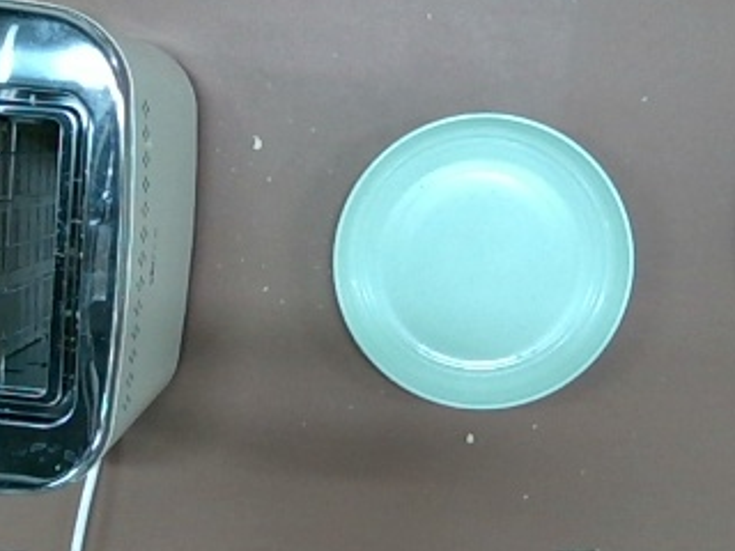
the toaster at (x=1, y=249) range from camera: 18in.
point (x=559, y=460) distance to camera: 25in.
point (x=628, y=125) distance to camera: 24in.
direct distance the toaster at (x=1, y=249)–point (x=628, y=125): 16in.
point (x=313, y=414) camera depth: 25in.
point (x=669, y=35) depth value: 23in.
